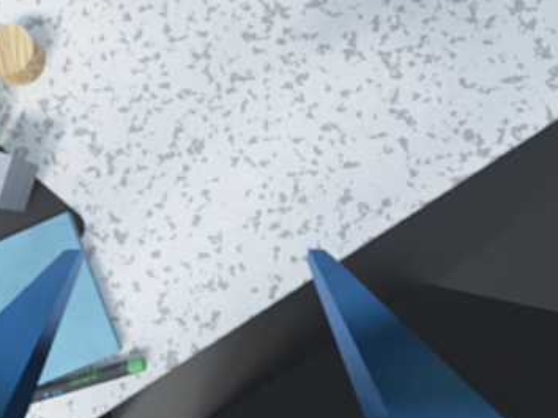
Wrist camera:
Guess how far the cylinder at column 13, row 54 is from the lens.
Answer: 24.8 cm.
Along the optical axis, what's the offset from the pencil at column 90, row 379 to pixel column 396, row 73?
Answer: 5.6 cm.
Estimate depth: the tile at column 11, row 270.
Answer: 24.8 cm.
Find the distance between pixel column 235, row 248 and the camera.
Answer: 27.9 cm.
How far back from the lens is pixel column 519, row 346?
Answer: 58.8 cm.
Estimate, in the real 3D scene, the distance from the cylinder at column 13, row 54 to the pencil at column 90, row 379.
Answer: 24.1 cm.
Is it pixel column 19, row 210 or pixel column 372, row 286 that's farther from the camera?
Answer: Pixel column 372, row 286.
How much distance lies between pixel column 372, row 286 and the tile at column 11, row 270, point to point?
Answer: 81.2 cm.
